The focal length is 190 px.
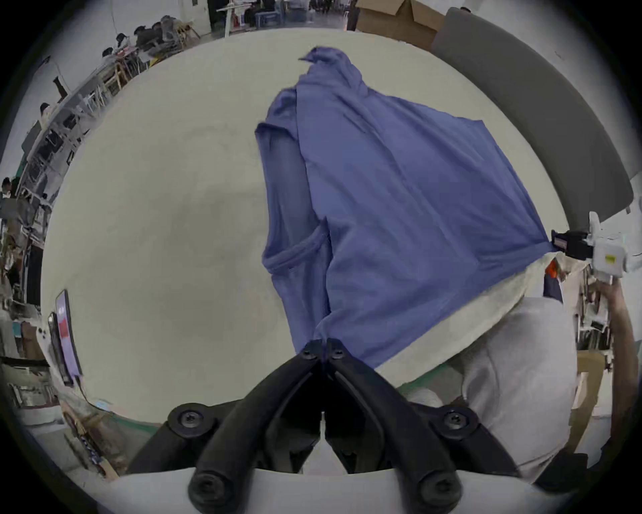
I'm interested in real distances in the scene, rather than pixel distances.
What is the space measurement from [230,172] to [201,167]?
0.046 metres

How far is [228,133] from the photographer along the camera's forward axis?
217mm

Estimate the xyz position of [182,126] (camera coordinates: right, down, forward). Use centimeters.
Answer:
(-23.8, -22.4, 21.7)

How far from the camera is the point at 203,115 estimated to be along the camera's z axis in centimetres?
22.7

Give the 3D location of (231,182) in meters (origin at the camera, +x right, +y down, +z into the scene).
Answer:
(-0.109, -0.091, 0.204)

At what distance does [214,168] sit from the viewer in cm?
20.0

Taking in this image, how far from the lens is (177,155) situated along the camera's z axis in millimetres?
200

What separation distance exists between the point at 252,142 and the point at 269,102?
0.109 m

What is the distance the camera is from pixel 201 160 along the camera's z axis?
0.659 ft

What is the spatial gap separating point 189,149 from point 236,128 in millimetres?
76

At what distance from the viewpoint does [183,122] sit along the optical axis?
22.1 centimetres

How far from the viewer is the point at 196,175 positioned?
0.194 m

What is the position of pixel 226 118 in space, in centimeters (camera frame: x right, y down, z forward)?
(-15.1, -22.1, 22.6)

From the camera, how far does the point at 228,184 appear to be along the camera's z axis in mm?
203

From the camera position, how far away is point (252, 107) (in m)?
0.237
